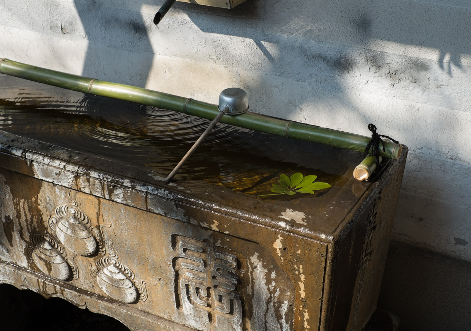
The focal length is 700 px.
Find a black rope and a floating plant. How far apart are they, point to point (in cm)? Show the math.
Black rope: pixel (376, 143), depth ≈ 183.0 cm
Floating plant: pixel (296, 184), depth ≈ 177.9 cm
Offset across the image ≈ 23.8 cm
Depth offset = 183.0 - 177.9 = 5.1 cm
Distance = sqrt(offset across the image^2 + depth offset^2) = sqrt(23.8^2 + 5.1^2) = 24.3 cm
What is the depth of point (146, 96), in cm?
210.5
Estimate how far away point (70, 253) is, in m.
1.956
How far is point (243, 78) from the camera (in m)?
2.283
